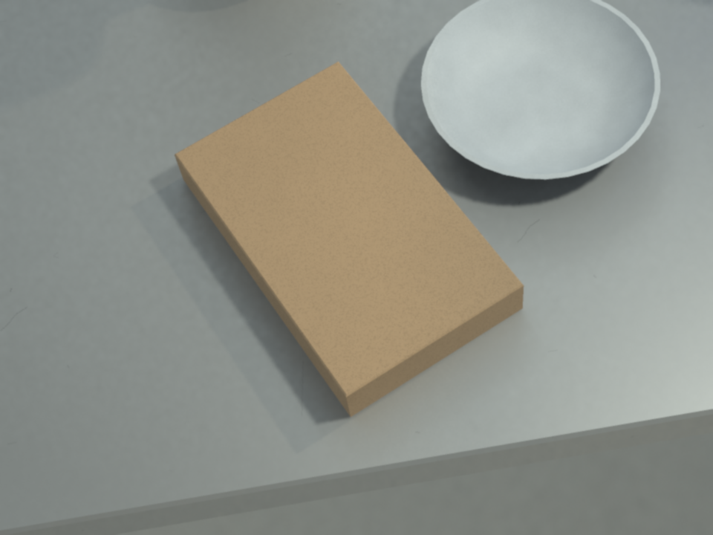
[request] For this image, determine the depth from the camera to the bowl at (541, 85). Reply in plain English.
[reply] The camera sees the bowl at (541, 85) at a depth of 769 mm.
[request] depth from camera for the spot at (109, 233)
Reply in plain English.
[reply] From the lens, the spot at (109, 233) is about 750 mm away.
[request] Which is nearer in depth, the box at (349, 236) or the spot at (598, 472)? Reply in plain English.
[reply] Comparing the box at (349, 236) with the spot at (598, 472), the nearer to the camera is the box at (349, 236).
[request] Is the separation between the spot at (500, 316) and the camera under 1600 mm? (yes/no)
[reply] Yes.
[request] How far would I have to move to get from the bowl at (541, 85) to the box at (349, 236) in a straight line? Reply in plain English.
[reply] The bowl at (541, 85) and the box at (349, 236) are 154 mm apart.
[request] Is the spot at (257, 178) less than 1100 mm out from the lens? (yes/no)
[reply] Yes.
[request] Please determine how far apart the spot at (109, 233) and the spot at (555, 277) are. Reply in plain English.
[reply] Measured point to point, the spot at (109, 233) and the spot at (555, 277) are 246 mm apart.
